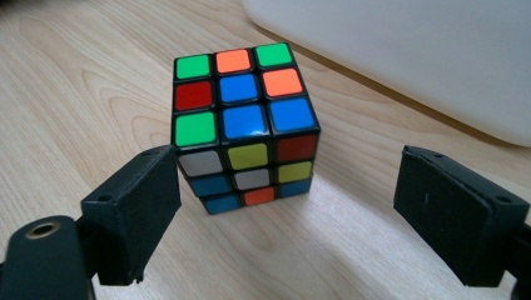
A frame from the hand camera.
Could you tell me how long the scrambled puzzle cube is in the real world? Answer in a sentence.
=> Along its longest axis, the scrambled puzzle cube measures 7.5 cm.
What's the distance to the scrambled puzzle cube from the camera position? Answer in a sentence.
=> The distance between the lens and the scrambled puzzle cube is 10.1 cm.
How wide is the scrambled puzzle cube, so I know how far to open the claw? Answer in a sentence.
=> To grasp the scrambled puzzle cube, the gripper must open about 5.2 cm.
